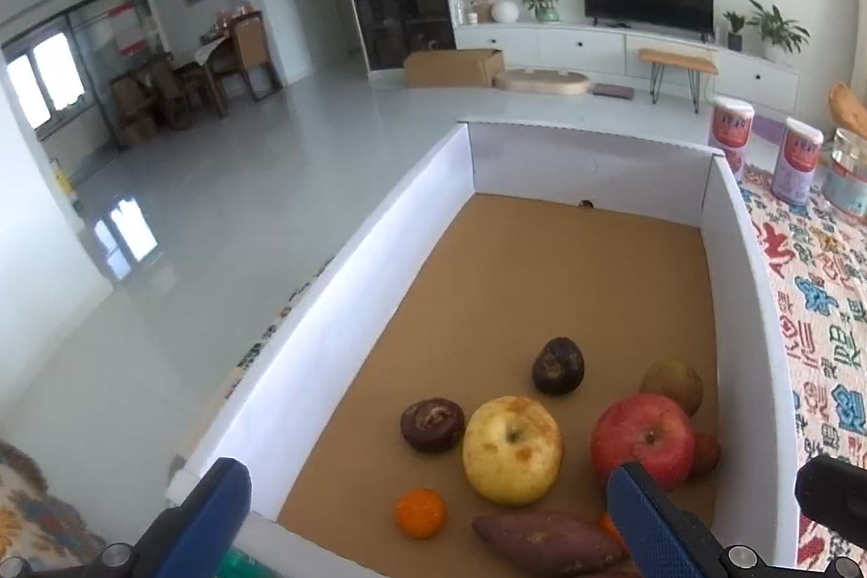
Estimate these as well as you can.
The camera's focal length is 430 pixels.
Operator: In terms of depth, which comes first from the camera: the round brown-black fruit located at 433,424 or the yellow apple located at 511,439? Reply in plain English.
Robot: Of the round brown-black fruit located at 433,424 and the yellow apple located at 511,439, the shallower in depth is the yellow apple.
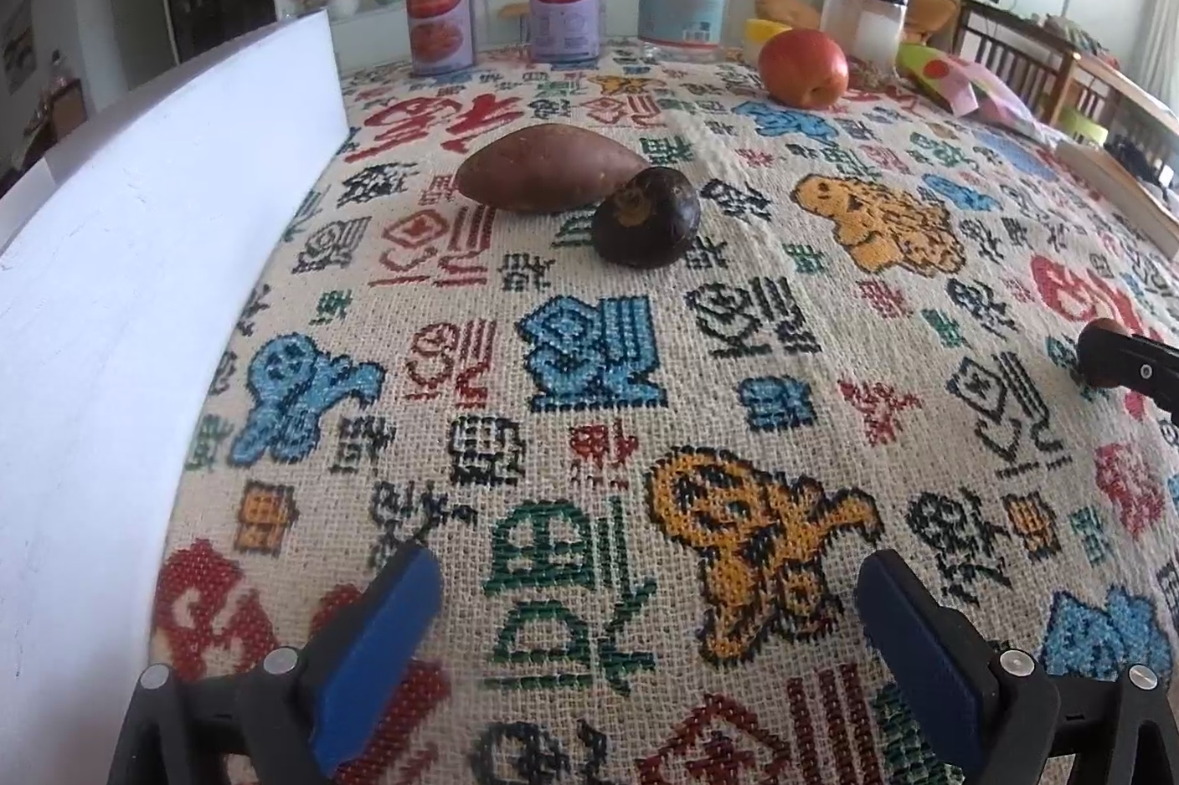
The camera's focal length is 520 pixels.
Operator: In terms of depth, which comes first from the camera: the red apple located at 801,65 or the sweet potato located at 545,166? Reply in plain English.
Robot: Of the red apple located at 801,65 and the sweet potato located at 545,166, the shallower in depth is the sweet potato.
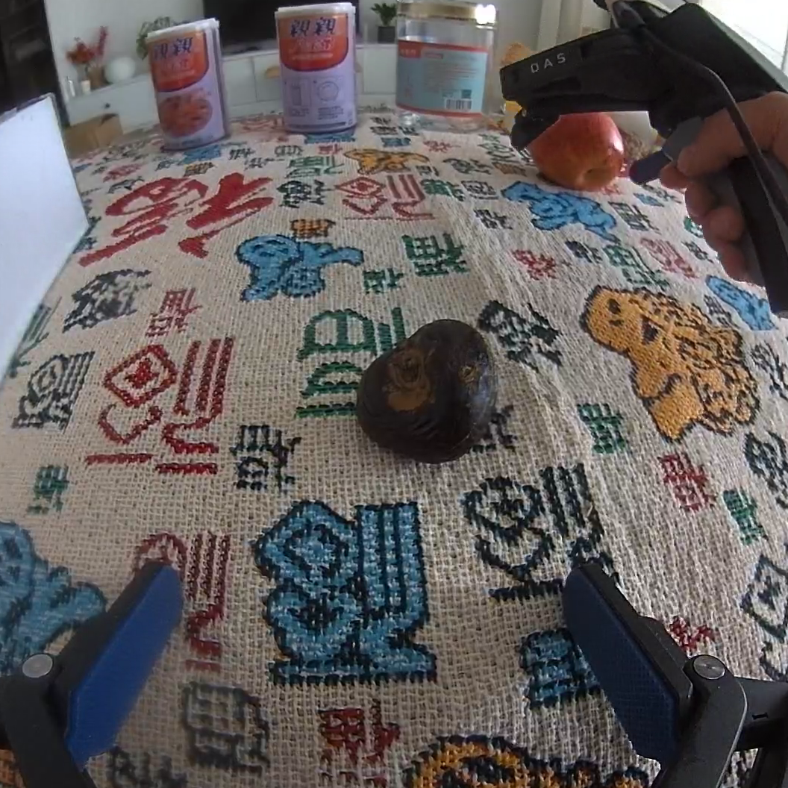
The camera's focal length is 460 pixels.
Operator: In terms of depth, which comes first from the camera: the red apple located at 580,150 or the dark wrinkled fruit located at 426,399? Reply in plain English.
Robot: Of the red apple located at 580,150 and the dark wrinkled fruit located at 426,399, the shallower in depth is the dark wrinkled fruit.
